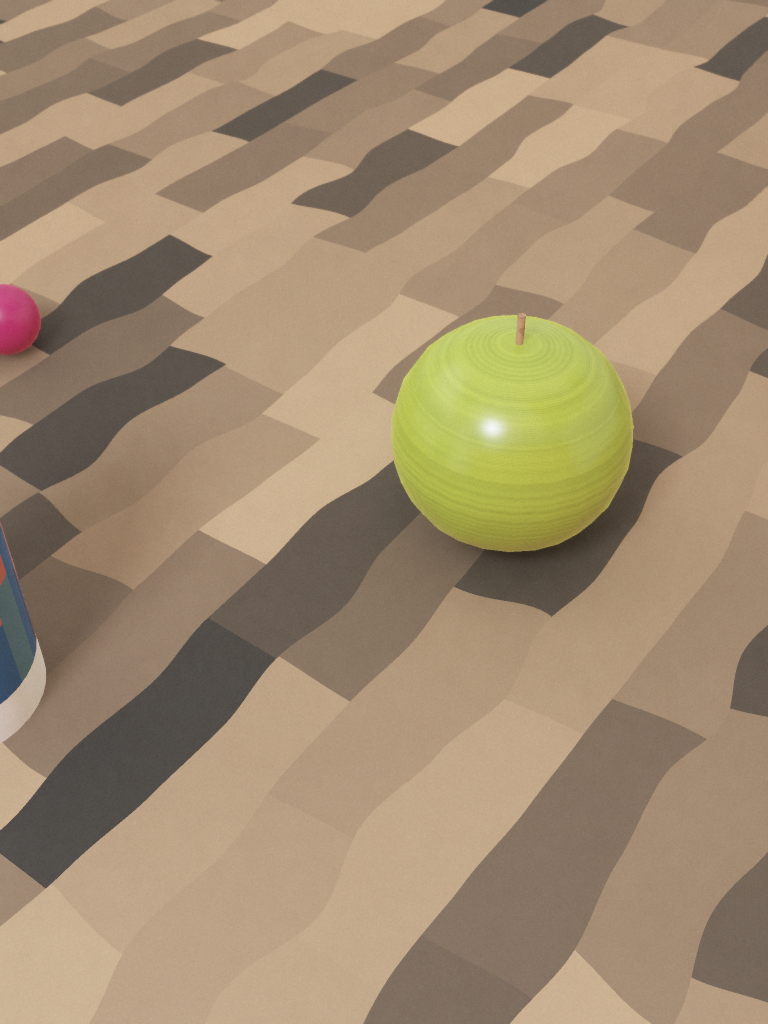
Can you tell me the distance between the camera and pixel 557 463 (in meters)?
0.35

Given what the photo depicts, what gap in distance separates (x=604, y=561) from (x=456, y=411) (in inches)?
3.23

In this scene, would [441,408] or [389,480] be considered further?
[389,480]

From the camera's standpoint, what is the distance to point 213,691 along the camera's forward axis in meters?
0.36

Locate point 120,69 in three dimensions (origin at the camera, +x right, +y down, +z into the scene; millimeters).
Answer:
(-156, -261, 691)

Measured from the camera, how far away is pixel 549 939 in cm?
30.0

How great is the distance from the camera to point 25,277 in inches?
20.74

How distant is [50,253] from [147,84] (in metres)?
0.19

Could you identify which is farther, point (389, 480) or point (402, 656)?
point (389, 480)

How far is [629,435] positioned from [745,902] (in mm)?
144

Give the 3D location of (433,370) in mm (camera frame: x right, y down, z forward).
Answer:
(16, -44, 367)

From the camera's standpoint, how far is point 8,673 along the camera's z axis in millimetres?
333

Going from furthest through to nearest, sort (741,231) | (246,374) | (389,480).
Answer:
(741,231)
(246,374)
(389,480)

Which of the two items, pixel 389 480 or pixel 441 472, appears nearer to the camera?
pixel 441 472

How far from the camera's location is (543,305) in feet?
1.67

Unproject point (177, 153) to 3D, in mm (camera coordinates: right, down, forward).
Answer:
(-108, -188, 614)

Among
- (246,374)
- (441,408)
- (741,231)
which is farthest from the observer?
(741,231)

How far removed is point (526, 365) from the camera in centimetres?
35.7

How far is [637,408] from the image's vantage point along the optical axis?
1.500ft

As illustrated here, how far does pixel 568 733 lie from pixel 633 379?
0.585 feet

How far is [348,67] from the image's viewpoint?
692 mm

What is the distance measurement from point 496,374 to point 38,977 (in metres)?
0.21

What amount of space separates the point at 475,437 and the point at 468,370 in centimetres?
2.2
